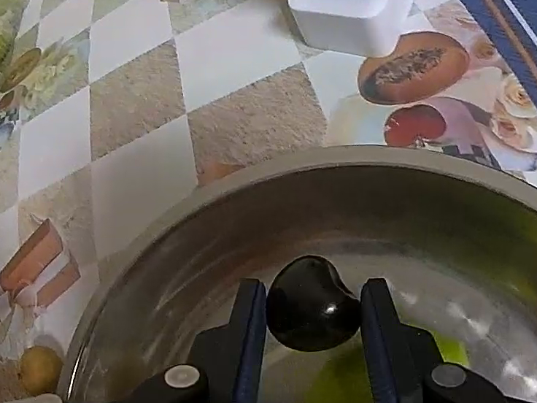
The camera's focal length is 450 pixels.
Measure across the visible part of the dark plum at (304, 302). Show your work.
True span ≈ 2.7 cm
Edge pixels: (282, 269), (335, 347)
Span in pixels = √((335 − 282)² + (347 − 269)²) = 94 px
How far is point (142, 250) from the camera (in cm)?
16.4
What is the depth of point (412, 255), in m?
0.16
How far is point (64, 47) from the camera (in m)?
0.29
